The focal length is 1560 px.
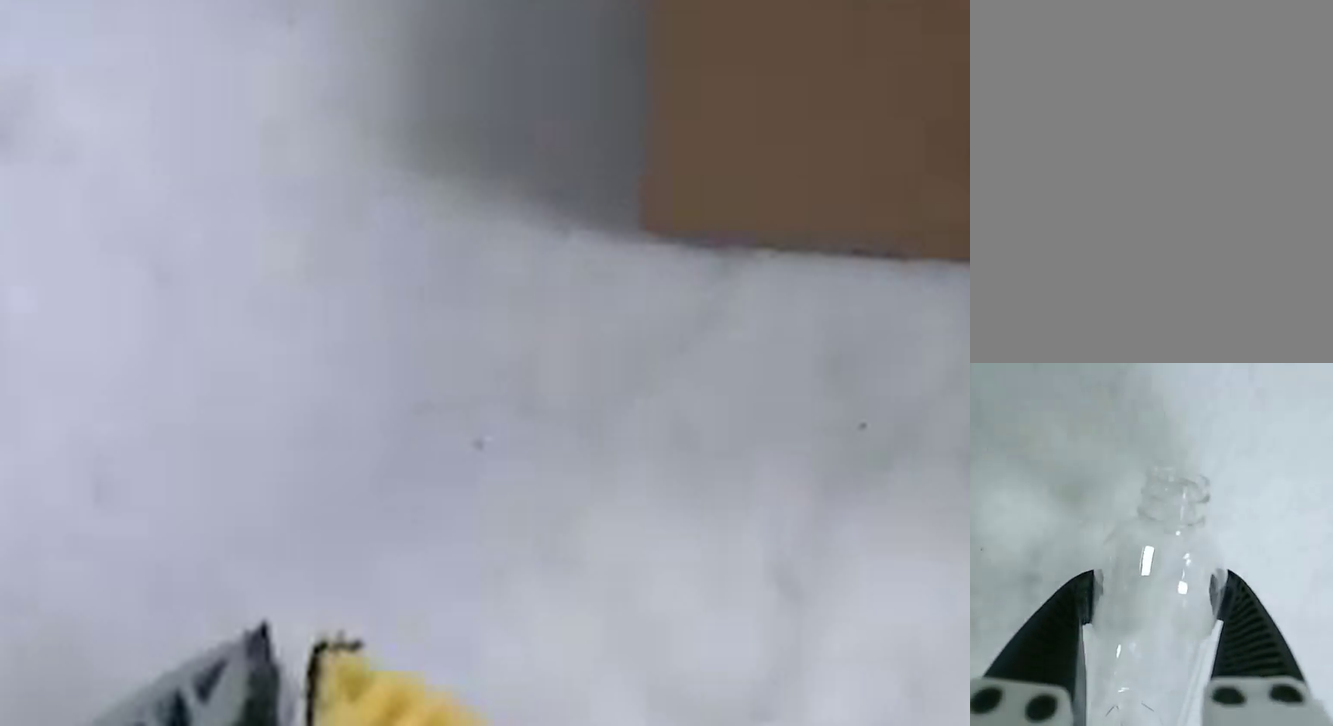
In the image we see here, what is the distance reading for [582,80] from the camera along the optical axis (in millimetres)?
206

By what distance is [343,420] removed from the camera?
0.19 metres

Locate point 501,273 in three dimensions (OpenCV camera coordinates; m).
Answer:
(0.002, -0.011, 0.194)

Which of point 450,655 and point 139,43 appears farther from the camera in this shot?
point 139,43

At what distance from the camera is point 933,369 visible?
18.2 centimetres

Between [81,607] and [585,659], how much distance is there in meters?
0.06

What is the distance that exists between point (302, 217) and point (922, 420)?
0.08m

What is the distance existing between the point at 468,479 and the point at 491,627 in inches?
0.72

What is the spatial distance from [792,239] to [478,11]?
0.187 feet

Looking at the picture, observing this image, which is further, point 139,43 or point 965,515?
point 139,43

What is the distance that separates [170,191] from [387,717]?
103 mm

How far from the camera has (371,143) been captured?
205 mm

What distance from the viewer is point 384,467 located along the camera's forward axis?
18.4 cm

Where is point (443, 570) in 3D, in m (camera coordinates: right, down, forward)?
(-0.005, 0.024, 0.177)

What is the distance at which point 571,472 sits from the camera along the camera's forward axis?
0.594ft

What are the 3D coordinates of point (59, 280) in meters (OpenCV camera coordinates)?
(-0.056, -0.011, 0.202)

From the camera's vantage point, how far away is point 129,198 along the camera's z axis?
0.21 metres

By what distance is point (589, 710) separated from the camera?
0.552ft

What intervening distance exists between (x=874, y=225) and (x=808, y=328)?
0.047 feet

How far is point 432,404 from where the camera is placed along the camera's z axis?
18.7 centimetres

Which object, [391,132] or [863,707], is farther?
[391,132]
